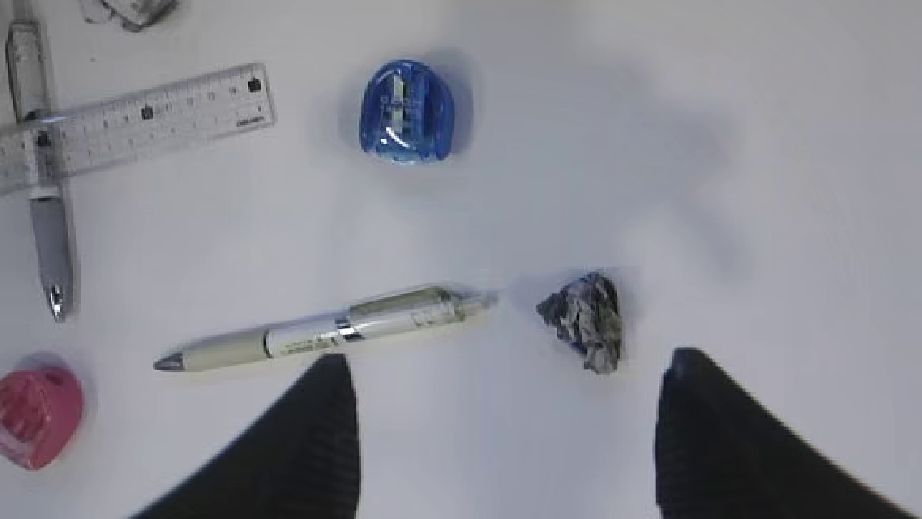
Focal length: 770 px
To line up with the ruler at (138, 125), the gripper must shift left.
To be level with the ruler at (138, 125), the gripper must still advance 24 cm.
